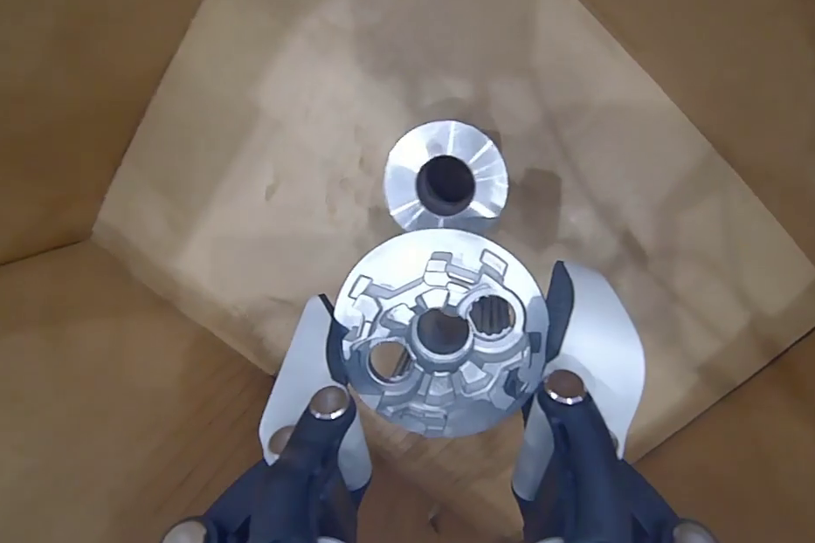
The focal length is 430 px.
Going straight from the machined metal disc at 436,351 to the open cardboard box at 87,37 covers 5.9 inches.
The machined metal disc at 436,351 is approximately 2.1 inches in width.
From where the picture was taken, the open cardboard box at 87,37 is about 5.0 inches away.
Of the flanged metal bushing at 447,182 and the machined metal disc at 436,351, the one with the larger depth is the flanged metal bushing.
